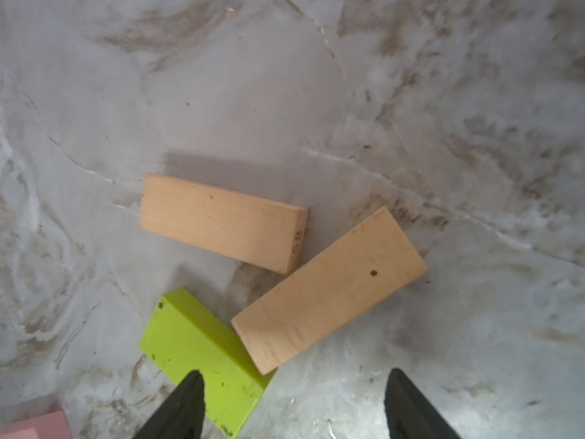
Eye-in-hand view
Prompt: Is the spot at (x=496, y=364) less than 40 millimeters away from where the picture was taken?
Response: No.

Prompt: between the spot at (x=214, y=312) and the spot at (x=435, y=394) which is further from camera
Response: The spot at (x=214, y=312).

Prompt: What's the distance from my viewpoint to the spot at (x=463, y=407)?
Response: Approx. 101 millimeters.

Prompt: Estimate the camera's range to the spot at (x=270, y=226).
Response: Approx. 110 millimeters.

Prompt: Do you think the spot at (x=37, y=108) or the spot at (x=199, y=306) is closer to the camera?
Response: The spot at (x=199, y=306).

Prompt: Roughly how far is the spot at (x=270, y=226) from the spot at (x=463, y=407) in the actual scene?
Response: Approx. 96 millimeters.

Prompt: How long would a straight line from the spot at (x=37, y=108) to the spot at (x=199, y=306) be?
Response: Approx. 153 millimeters.

